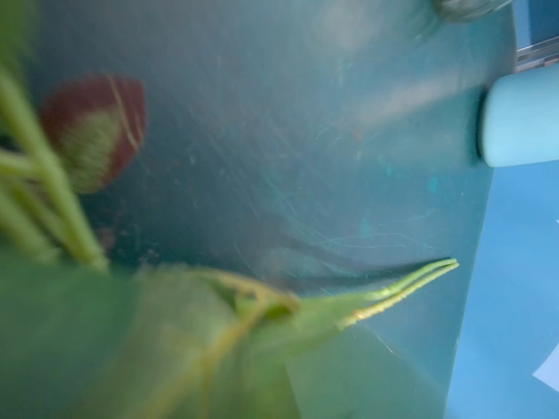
<question>Find the depth of the spot at <194, 110>.</question>
<answer>8.2 centimetres</answer>
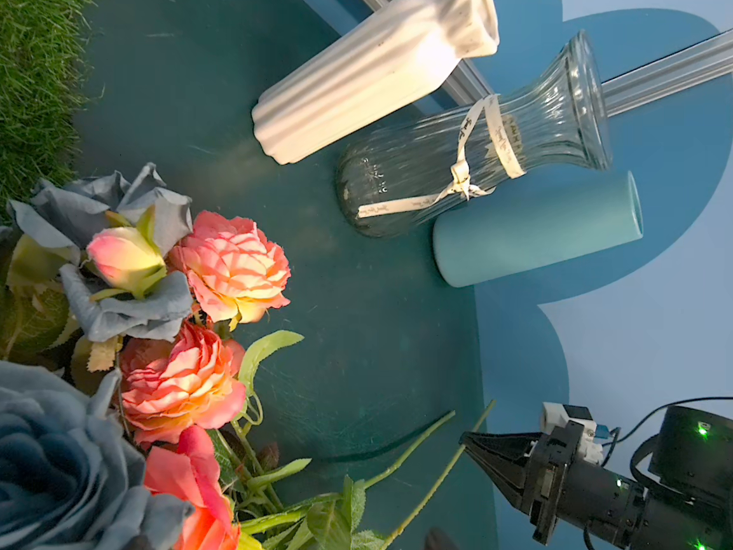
<question>Find the depth of the spot at <305, 402>.</question>
<answer>34.6 centimetres</answer>
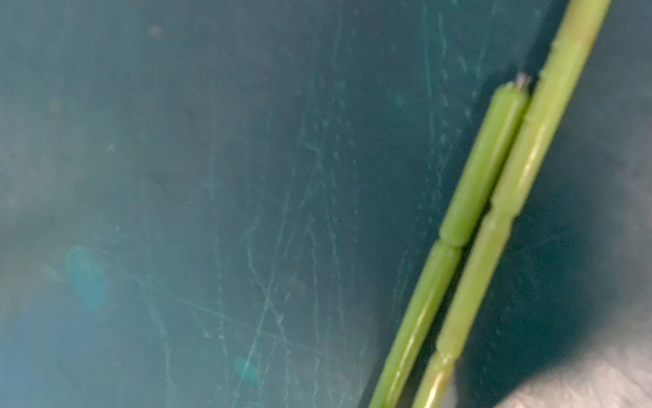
<question>Find the depth of the spot at <255, 287>.</question>
<answer>11.2 centimetres</answer>
